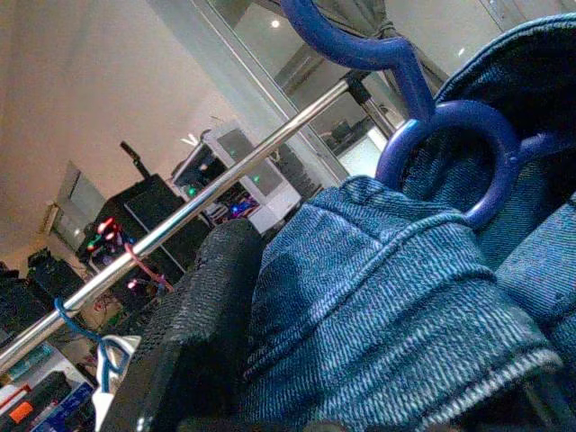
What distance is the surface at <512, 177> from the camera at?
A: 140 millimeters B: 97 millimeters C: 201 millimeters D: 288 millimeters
B
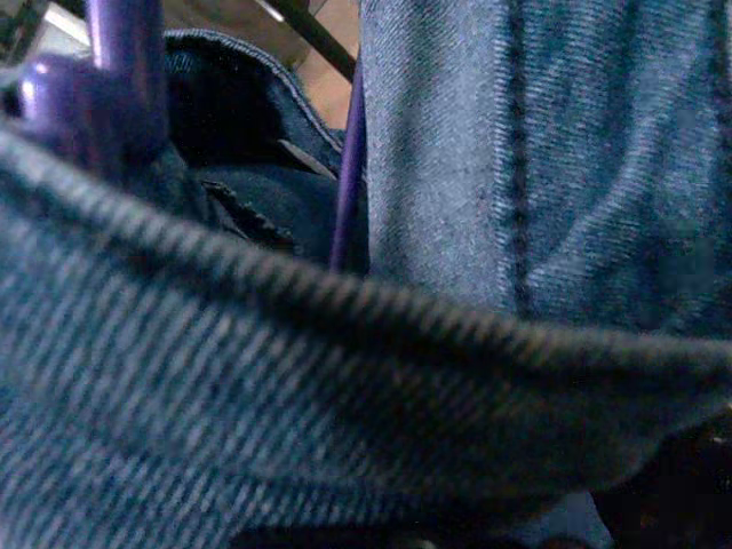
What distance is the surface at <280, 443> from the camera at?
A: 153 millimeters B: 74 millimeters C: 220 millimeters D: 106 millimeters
B
